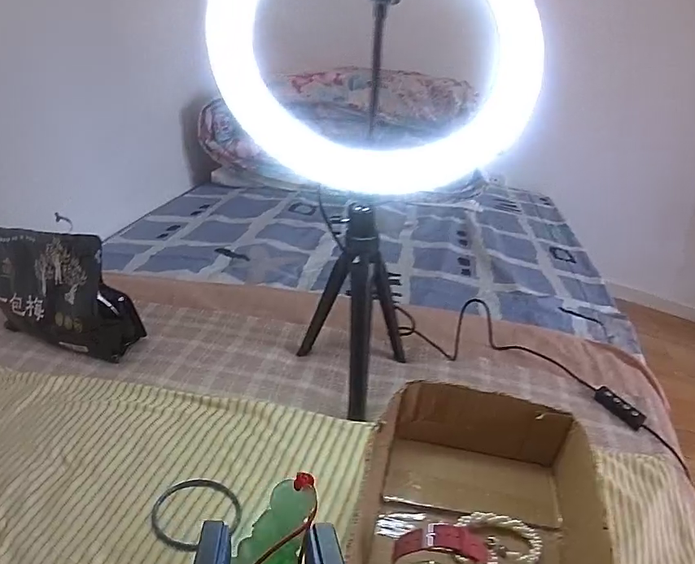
[request] Which object lies further away from the lens, the green jade pendant at <287, 549> or the red watch at <439, 546>?
[reply] the red watch
[request] Give me the direct distance from the green jade pendant at <287, 549> to the tripod at <357, 327>.
[reply] 14.1 inches
[request] Report the depth value at the surface at <467, 311>.
[reply] 28.7 inches
[request] Checking: how far is the tripod at <357, 327> from my camera right now?
[reply] 18.3 inches
[request] Where along the depth axis is the surface at <242, 309>, counting from the camera?
[reply] 25.5 inches
